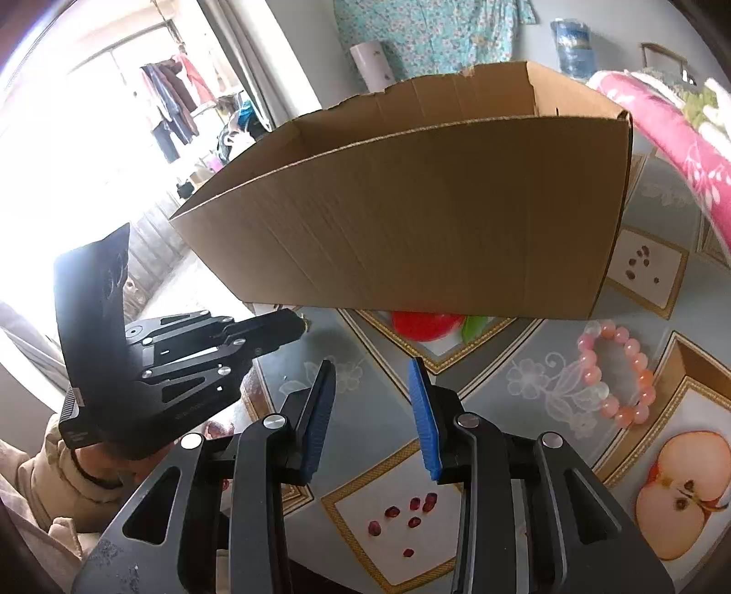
Query: What depth does the camera see the point at [414, 331] at in inches?
Result: ~6.6 inches
Query: Estimate the true distance between the point at [198, 182] and the point at [440, 357]. Answer in inches.
Result: ~69.4 inches
Query: Where along the depth axis is the point at [535, 271], counting from the camera in inches?
Result: ~4.4 inches
Query: Say the depth of the point at [440, 357]. Answer in inches.
Result: ~5.9 inches
Query: Is it the case that the point at [308, 293] lies farther from the camera than the point at [431, 239]?
Result: yes
Query: Tell me how far into the scene the point at [198, 182] sits, measured from the camera. Answer in inches.
Result: ~52.4 inches
